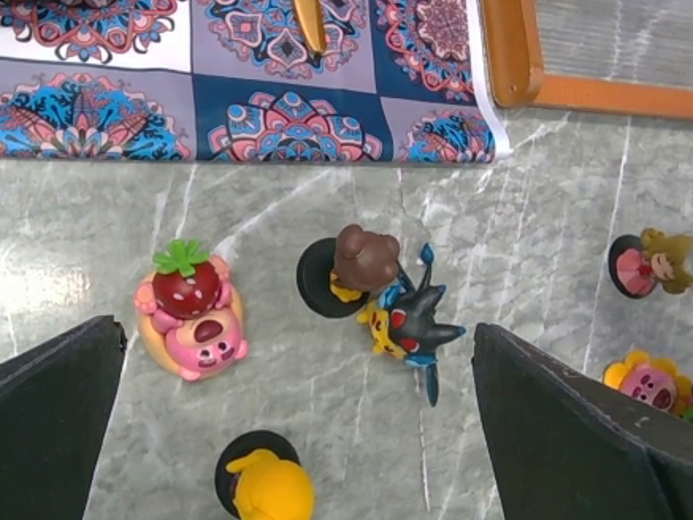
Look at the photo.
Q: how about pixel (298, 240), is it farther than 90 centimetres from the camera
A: nope
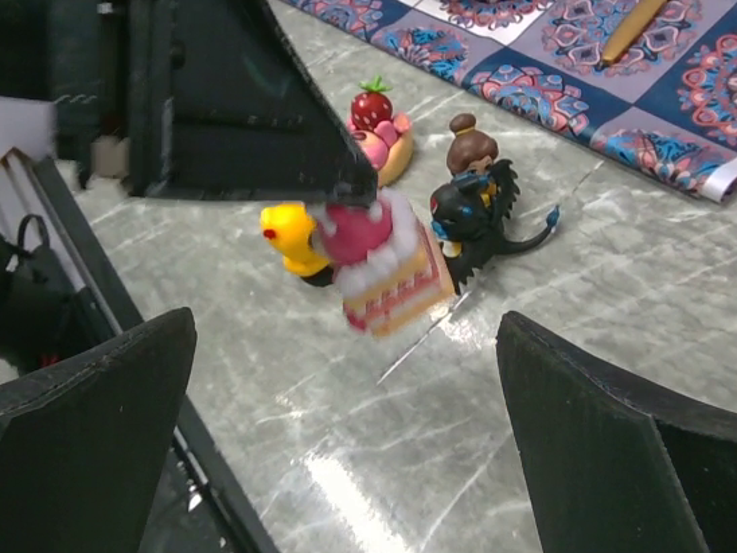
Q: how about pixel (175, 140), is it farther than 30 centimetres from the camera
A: nope
